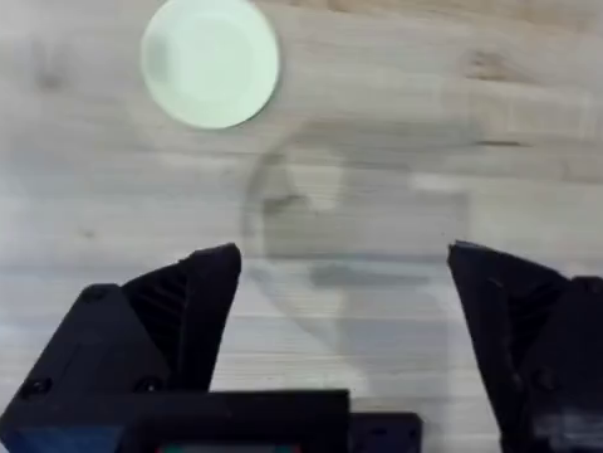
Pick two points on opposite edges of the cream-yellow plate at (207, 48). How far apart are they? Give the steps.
Physical size ≈ 11.5 cm
Edges: (141, 64), (278, 64)
Apparent size = 278 − 141 = 137 px
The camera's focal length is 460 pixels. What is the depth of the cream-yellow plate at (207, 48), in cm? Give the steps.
Distance = focal length × physical size / apparent size = 460 × 11.5 / 137 = 38.6 cm
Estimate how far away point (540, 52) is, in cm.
43.3
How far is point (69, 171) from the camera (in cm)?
39.7
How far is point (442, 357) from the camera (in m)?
0.460
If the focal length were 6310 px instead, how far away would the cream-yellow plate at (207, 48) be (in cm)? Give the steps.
Distance = focal length × physical size / apparent size = 6310 × 11.5 / 137 = 529.7 cm
